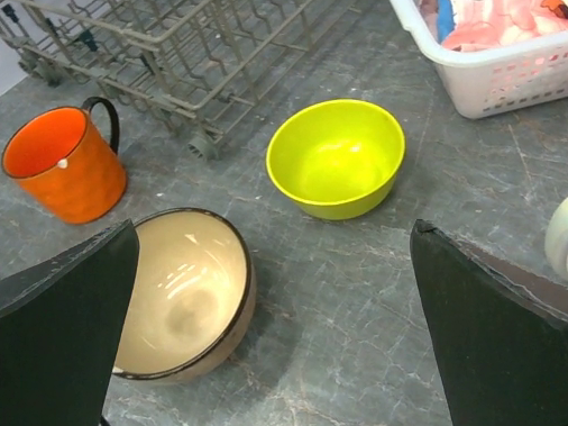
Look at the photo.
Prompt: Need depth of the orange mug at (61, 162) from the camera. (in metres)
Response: about 0.422 metres

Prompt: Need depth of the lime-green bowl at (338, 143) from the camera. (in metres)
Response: about 0.445 metres

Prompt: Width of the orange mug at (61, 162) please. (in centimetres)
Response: about 9.6 centimetres

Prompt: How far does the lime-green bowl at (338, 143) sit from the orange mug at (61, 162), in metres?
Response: about 0.246 metres

